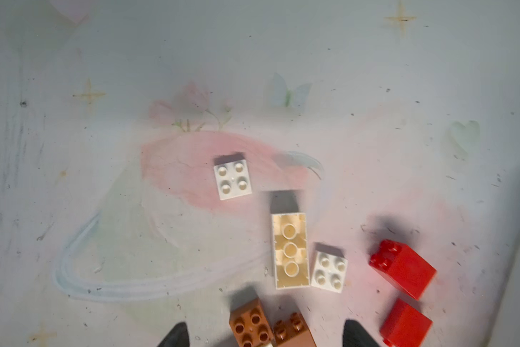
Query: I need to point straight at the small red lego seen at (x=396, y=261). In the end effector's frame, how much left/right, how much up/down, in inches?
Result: Right: 4.9 inches; down: 2.5 inches.
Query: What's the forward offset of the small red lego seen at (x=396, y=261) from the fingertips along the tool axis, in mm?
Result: 108 millimeters.
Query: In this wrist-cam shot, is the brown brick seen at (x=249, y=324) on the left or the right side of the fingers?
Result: Left.
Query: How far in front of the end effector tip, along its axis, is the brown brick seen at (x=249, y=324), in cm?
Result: 8.7 centimeters.
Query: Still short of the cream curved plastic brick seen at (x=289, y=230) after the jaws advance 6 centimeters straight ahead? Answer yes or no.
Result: Yes.
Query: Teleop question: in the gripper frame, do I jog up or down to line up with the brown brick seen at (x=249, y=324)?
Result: Down.
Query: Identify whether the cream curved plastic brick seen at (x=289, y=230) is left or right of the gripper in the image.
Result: Right.
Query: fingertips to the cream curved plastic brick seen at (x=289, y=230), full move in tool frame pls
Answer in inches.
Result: Right: 1.0 inches; down: 1.7 inches; forward: 4.9 inches.
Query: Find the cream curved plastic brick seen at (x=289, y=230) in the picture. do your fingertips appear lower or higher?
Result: Lower.
